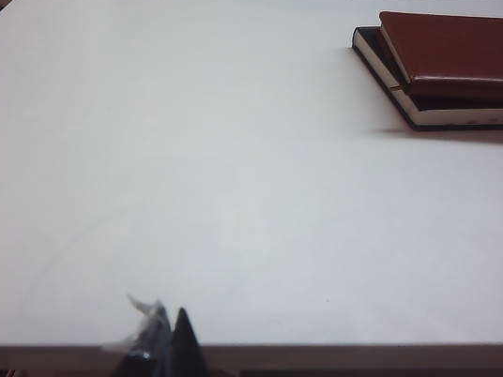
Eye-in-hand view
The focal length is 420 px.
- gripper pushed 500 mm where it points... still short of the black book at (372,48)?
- No.
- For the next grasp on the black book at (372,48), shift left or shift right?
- Going by the photo, right.
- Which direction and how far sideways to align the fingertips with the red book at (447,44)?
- About 22.7 cm to the right.
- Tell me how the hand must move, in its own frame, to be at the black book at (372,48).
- Move 17.5 cm to the right, 4.2 cm down and 38.3 cm forward.
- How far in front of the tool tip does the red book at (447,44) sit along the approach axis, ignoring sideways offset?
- 33.7 cm from the fingertips.
